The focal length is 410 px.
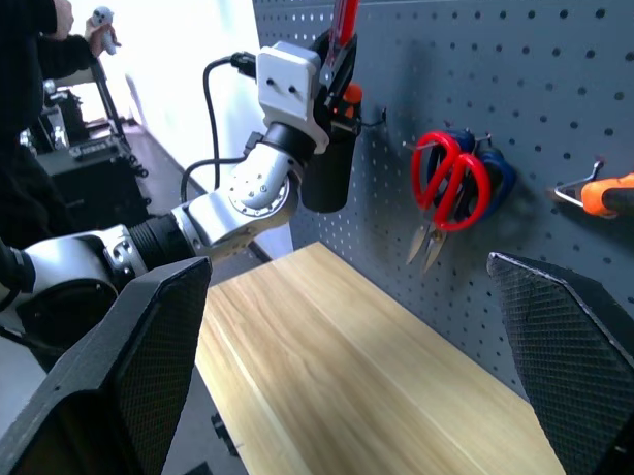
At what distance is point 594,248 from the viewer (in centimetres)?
32.6

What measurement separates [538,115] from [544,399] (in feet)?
1.009

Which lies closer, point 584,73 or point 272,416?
point 584,73

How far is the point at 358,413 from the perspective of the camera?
0.461 metres

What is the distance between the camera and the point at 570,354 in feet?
0.239

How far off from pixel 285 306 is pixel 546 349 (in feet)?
1.863

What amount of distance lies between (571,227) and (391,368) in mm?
271

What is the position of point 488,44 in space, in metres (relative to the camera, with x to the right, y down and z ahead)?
(0.144, -0.162, 0.339)

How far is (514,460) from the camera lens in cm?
39.4

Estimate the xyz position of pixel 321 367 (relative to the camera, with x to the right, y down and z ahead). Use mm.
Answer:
(5, 168, 525)

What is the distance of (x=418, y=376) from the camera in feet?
1.622

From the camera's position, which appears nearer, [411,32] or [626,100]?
[626,100]

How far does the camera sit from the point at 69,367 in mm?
60

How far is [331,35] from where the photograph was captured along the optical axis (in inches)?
14.17

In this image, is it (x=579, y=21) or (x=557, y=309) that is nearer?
(x=557, y=309)

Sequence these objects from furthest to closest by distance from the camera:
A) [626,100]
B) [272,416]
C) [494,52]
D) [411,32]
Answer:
[272,416], [411,32], [494,52], [626,100]

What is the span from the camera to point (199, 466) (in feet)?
3.114

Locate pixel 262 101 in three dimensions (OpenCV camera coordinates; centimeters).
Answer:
(-4.7, -11.8, 35.1)

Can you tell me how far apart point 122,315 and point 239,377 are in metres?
0.493

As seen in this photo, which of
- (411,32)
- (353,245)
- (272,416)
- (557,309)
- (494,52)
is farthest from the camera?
(353,245)

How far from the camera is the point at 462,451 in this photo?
40.9cm

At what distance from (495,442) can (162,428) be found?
0.437 metres

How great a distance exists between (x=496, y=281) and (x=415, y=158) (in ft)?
0.965
